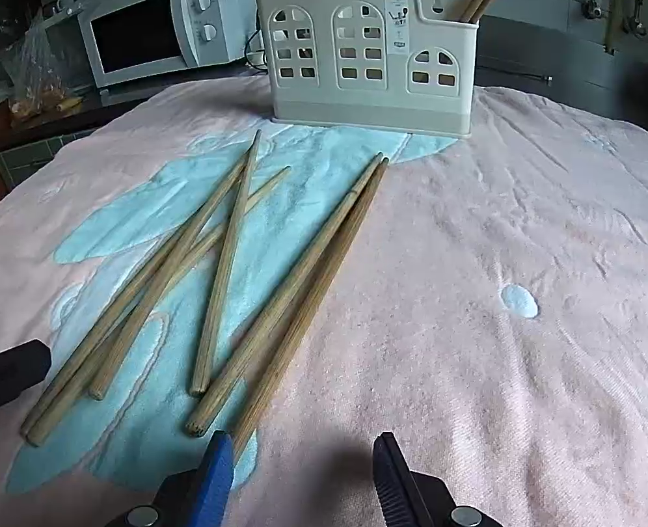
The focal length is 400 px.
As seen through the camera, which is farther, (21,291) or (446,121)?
(446,121)

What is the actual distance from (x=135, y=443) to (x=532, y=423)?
15.2cm

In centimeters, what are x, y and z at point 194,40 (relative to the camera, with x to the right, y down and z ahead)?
(-27.0, -51.2, 76.4)

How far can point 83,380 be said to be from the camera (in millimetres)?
152

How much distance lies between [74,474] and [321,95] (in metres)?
0.35

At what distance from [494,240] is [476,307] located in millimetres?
58

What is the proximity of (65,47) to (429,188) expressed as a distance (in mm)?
1268

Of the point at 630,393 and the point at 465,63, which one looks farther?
the point at 465,63

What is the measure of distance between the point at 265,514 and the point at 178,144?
35.1 cm

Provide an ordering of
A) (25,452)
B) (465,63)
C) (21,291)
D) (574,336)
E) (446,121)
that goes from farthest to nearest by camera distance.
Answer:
(446,121)
(465,63)
(21,291)
(574,336)
(25,452)

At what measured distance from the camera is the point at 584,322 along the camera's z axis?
0.535 feet

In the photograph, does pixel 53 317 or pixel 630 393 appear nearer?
pixel 630 393

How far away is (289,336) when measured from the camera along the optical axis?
16.3 centimetres

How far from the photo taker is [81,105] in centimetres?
83.9

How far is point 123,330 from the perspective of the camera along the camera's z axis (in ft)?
0.57

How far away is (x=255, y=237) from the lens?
0.23 meters

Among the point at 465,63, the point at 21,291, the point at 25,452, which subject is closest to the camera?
the point at 25,452

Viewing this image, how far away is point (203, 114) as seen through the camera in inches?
17.53

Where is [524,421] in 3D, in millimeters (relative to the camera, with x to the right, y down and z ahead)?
(75, 55, 127)

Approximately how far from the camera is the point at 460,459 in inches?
4.65

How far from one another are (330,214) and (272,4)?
0.23 metres

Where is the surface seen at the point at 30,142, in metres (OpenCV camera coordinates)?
(-0.780, -0.379, 0.848)

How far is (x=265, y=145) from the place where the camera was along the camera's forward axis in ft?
1.11
